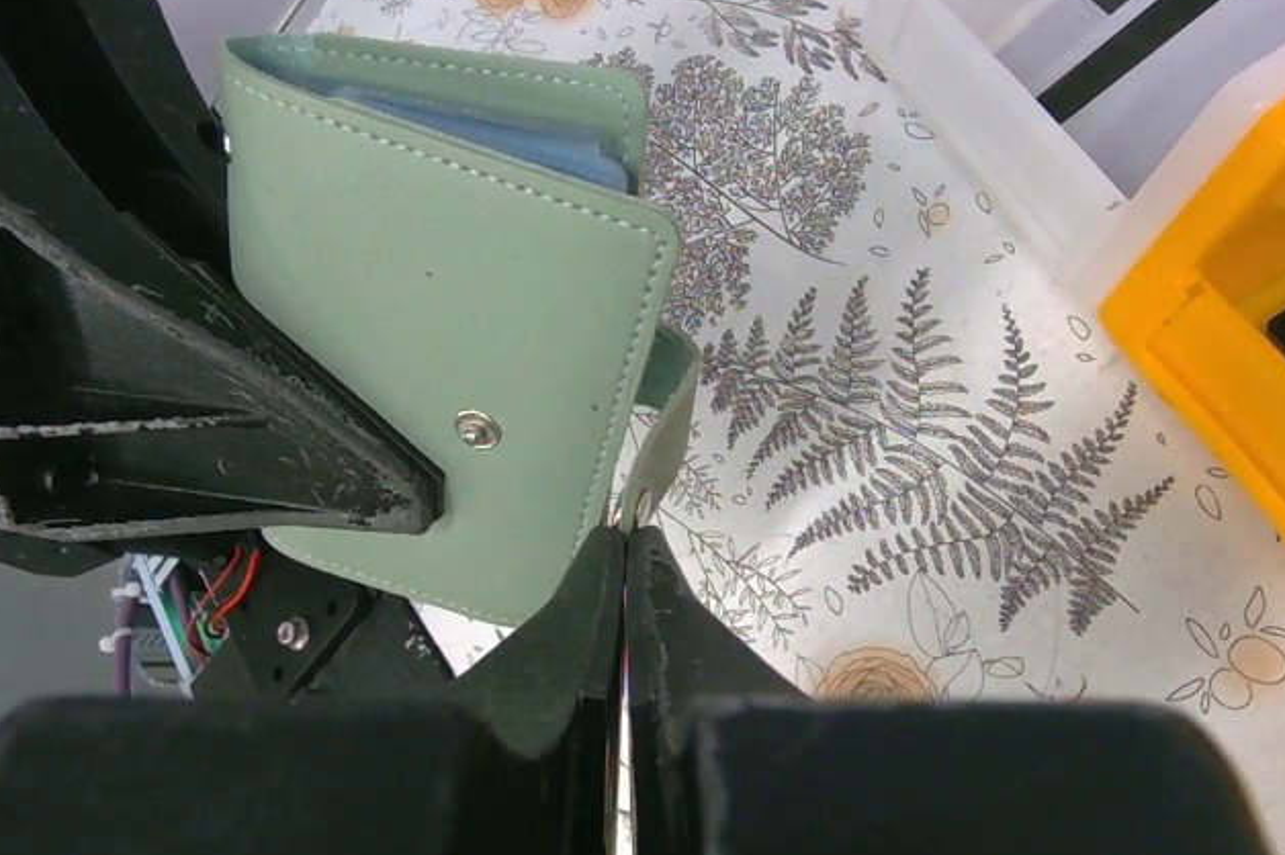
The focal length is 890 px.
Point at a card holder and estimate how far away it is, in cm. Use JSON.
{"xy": [457, 268], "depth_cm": 14.5}
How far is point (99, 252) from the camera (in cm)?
14.6
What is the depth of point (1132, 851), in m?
0.03
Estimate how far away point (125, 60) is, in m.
0.16
